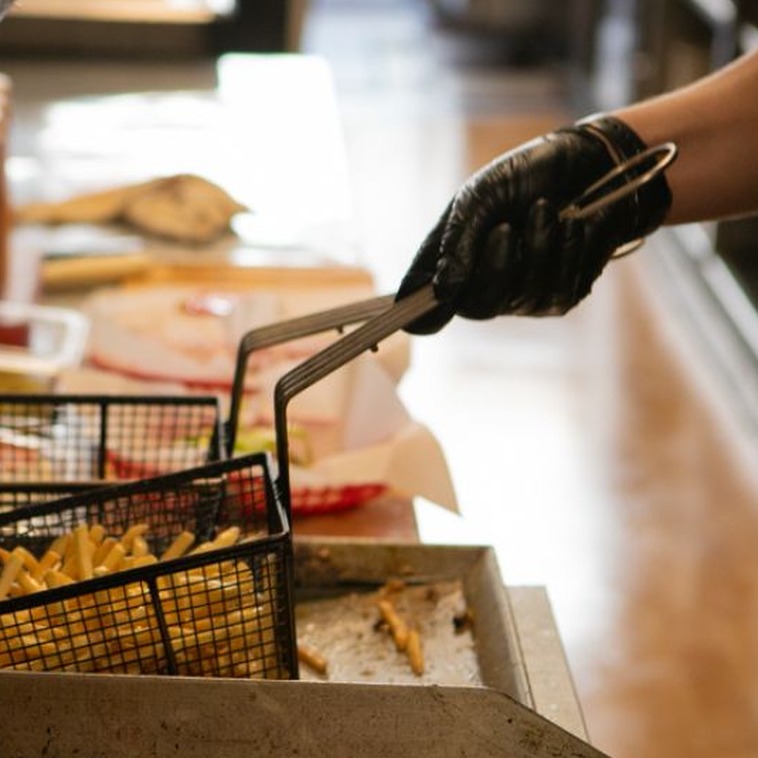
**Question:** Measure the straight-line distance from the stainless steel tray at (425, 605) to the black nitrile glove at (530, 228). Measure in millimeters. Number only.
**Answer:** 228

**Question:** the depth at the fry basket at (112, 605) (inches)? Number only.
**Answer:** 51.8

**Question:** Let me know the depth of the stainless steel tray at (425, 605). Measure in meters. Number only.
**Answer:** 1.534

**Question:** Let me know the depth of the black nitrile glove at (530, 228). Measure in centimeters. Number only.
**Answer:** 144.6

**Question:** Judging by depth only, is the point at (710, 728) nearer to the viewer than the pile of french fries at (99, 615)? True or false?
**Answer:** False.

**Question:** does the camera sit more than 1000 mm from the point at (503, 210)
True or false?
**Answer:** True.

